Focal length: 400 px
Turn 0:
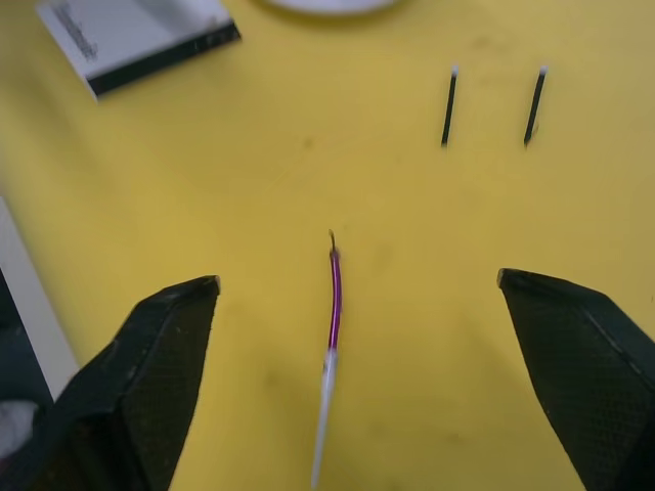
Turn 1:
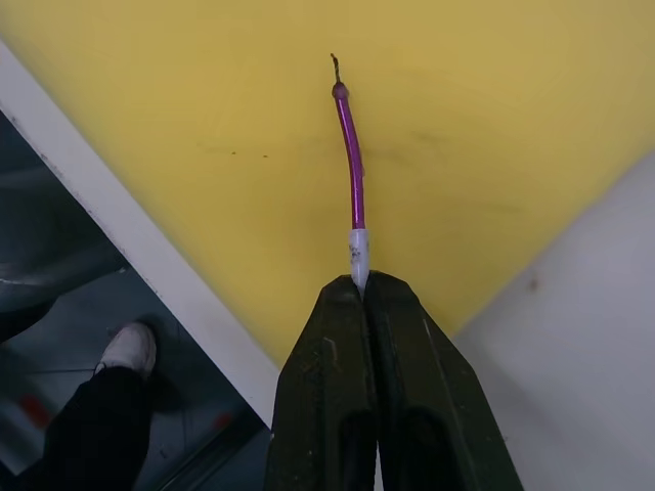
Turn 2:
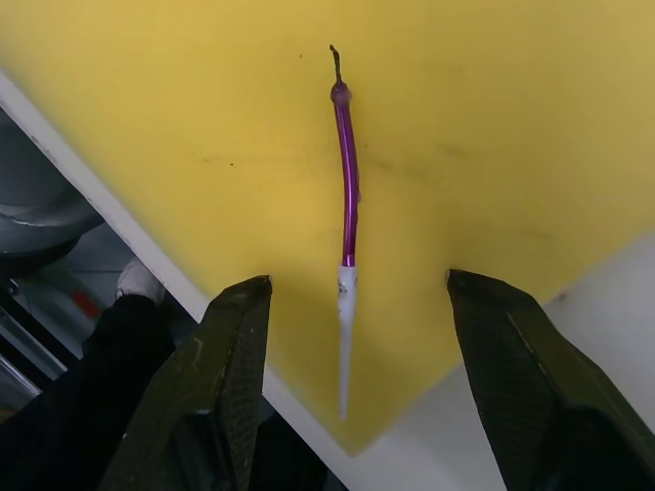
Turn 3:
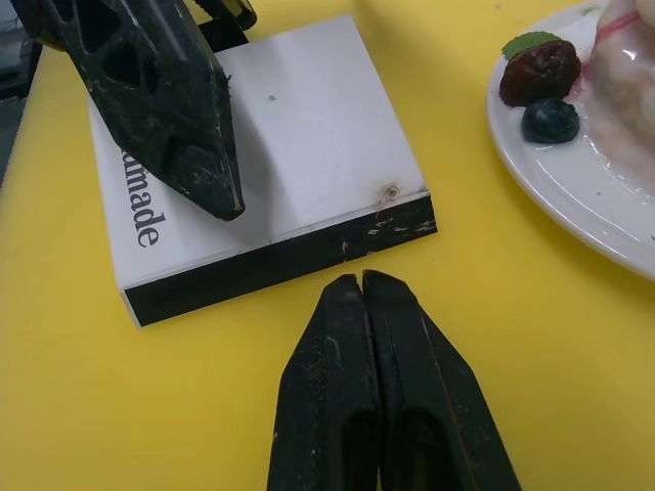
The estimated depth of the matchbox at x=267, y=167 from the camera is 11.2 cm.
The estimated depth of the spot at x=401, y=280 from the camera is 9.6 cm.
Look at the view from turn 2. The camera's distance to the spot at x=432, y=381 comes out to 10.9 cm.
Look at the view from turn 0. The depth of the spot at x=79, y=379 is 6.0 cm.
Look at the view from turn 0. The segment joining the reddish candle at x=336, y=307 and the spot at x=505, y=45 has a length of 19.4 cm.
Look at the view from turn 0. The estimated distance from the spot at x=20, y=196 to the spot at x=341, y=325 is 15.8 cm.
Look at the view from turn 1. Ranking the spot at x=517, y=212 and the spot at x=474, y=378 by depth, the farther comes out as the spot at x=517, y=212.
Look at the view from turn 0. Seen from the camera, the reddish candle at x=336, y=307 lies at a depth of 16.1 cm.
